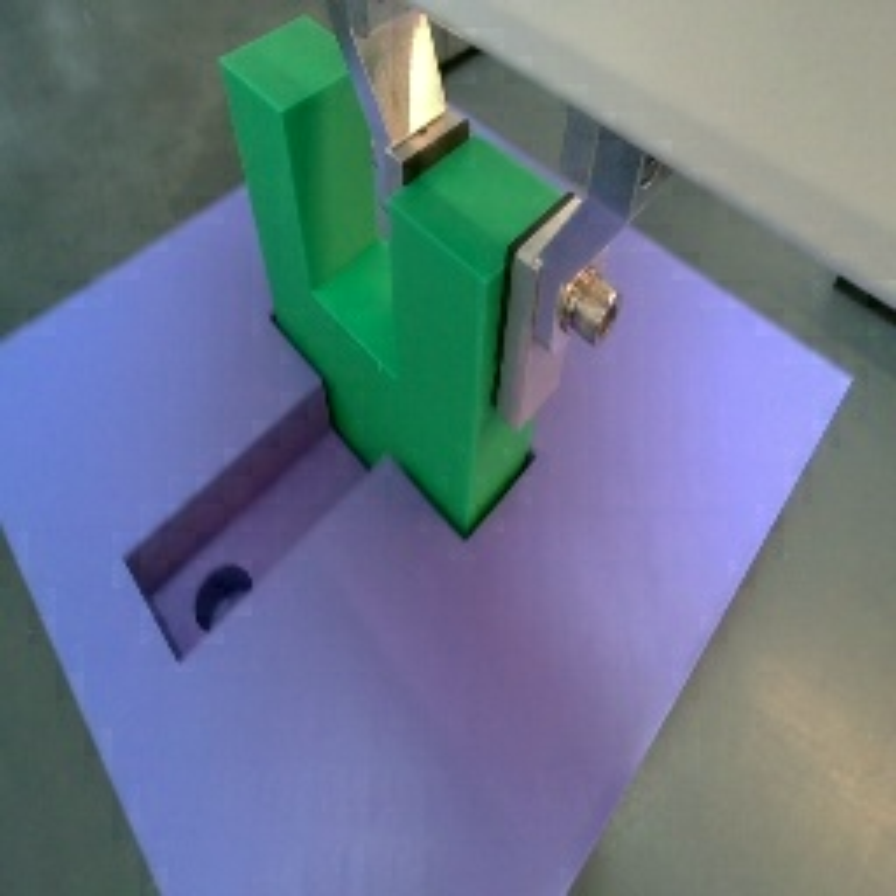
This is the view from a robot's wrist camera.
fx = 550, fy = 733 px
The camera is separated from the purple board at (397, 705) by 0.141 m.
